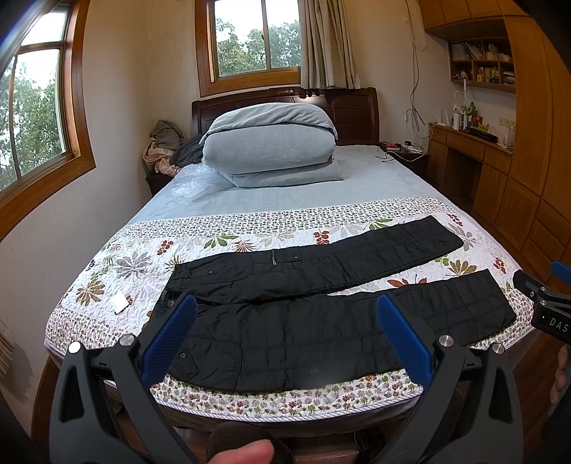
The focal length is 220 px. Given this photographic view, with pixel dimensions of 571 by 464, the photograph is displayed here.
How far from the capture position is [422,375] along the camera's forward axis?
0.06 meters

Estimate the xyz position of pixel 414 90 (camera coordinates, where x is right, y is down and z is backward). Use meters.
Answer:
(1.408, -1.603, -1.729)

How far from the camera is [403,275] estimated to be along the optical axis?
1.794 feet

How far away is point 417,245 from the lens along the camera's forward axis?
2.062 ft

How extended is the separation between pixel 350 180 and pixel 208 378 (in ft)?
3.79

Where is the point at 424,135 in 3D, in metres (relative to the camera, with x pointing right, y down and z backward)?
(1.589, -1.152, -1.969)

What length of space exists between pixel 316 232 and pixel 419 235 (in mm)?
379

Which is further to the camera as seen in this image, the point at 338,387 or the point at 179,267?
the point at 179,267

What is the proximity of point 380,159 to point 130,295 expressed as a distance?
1731 mm

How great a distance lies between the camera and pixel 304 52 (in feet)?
4.86

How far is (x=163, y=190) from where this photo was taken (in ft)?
4.41

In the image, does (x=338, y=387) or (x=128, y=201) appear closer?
(x=338, y=387)

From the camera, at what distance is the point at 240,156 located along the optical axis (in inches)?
42.16

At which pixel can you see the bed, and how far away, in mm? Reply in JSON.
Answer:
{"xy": [184, 399], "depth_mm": 316}

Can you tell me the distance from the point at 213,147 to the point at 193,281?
751mm

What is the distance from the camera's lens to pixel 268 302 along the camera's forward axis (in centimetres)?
51.4

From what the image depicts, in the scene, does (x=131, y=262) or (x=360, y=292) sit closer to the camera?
(x=360, y=292)

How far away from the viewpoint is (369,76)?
1.69 m
